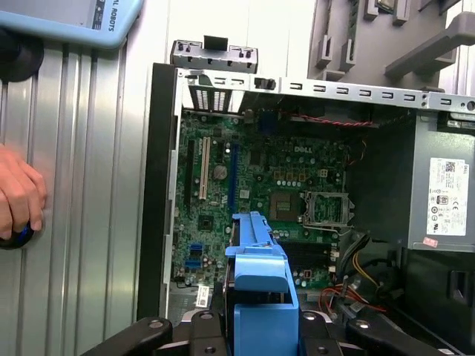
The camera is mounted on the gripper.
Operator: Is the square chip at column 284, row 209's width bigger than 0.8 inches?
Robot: Yes
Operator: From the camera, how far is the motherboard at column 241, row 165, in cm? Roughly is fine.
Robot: 42 centimetres
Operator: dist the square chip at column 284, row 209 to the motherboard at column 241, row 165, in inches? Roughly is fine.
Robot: 3 inches
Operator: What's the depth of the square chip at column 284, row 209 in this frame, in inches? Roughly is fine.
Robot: 17 inches
